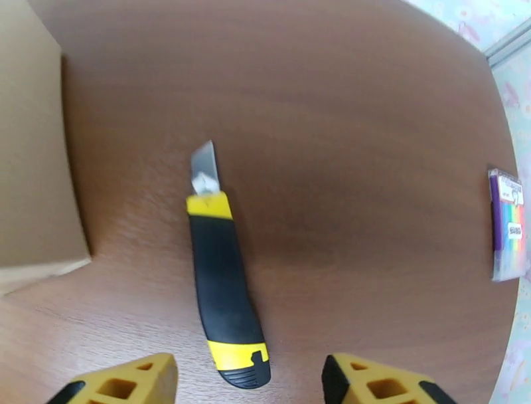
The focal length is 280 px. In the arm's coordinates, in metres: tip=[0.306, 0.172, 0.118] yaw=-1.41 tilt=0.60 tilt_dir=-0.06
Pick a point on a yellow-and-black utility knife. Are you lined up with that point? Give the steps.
Yellow-and-black utility knife: pixel (222, 279)
Where the gripper would land if lowered vertically: (239, 312)
Error right in the picture ≈ -0.011 m
Error up in the picture ≈ 0.022 m
Picture right, in the arm's axes = (cos(yaw), sin(yaw)) = (cos(-1.41), sin(-1.41)) = (0.160, -0.987)
Picture up, in the arm's axes = (-sin(yaw), cos(yaw)) = (0.987, 0.160)
Move = error right · picture right + error up · picture up = -0.011 · (0.160, -0.987) + 0.022 · (0.987, 0.160) = (0.020, 0.014) m
Target = tip + move = (0.306, 0.172) + (0.020, 0.014) = (0.326, 0.186) m
Distance to move = √(0.020² + 0.014²) = 0.024 m
Lined up (within 0.02 m)? 0.024 ≥ 0.02, so no
